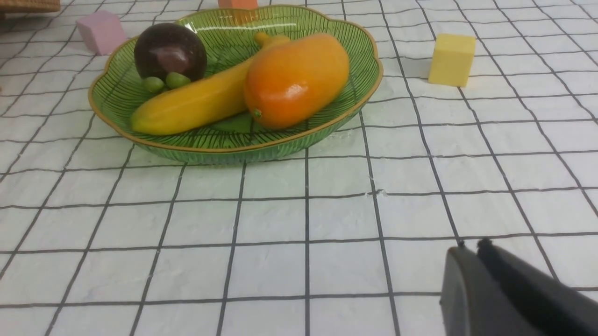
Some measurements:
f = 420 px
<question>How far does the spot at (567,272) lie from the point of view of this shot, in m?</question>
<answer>0.248 metres</answer>
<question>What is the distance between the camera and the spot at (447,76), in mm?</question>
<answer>397 millimetres</answer>
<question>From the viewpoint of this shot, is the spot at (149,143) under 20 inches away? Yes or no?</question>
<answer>yes</answer>
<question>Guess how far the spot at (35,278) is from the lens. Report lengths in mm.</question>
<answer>262 millimetres</answer>
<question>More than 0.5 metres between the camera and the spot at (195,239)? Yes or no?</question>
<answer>no</answer>
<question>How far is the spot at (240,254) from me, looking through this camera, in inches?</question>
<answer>10.5 inches</answer>
